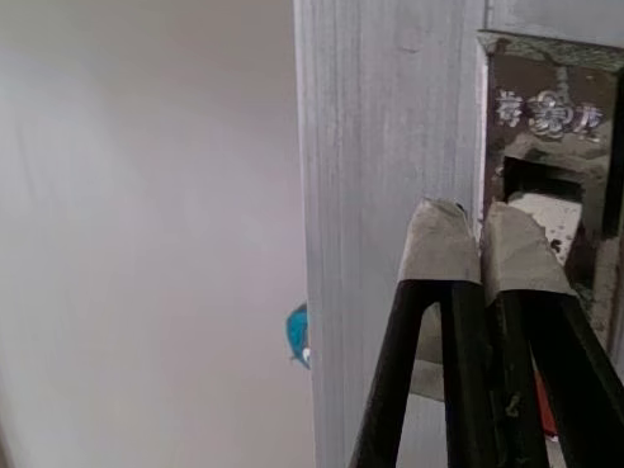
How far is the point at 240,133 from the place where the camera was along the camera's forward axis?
1.728 ft

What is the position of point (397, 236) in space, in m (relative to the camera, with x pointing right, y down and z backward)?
(0.018, 0.001, -0.164)

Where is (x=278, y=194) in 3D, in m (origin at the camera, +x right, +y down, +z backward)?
(-0.019, -0.023, -0.524)

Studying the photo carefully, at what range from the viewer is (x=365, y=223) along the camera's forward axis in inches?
6.57

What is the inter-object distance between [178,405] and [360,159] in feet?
1.889

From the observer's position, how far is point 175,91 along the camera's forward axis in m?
0.552

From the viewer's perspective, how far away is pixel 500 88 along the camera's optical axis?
142 millimetres

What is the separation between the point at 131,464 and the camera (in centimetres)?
80.4

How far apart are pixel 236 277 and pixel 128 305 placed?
0.150 meters

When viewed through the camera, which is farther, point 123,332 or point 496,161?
point 123,332

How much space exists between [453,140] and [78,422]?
2.525 feet

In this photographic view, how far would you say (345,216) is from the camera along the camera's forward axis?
16.9 centimetres

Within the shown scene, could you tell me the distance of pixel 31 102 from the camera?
0.671 meters

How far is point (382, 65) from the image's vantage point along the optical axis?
0.158 m

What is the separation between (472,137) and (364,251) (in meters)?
0.033

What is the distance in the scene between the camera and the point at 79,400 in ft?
2.699

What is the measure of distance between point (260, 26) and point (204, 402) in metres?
0.328

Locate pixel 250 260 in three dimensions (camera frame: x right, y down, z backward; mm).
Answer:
(-40, 20, -569)

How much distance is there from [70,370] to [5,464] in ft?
0.944

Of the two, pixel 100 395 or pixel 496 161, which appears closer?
pixel 496 161
